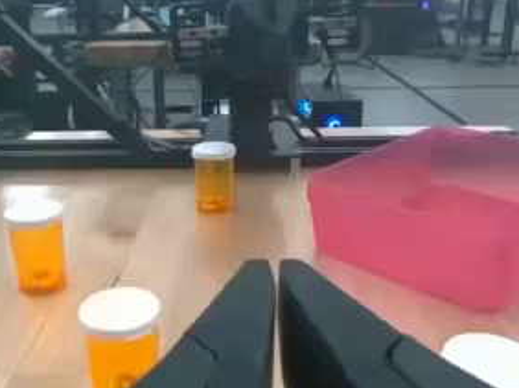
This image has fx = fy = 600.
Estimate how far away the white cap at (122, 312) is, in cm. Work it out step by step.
Physical size: about 4.4 cm
Edge pixels: (80, 312), (159, 312)
Size in pixels = 159 - 80 = 79 px
Depth = focal length * physical size / size in pixels = 600 * 4.4 / 79 = 33.4 cm
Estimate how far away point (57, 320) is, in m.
0.441
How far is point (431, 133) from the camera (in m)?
0.679
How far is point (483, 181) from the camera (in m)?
0.669
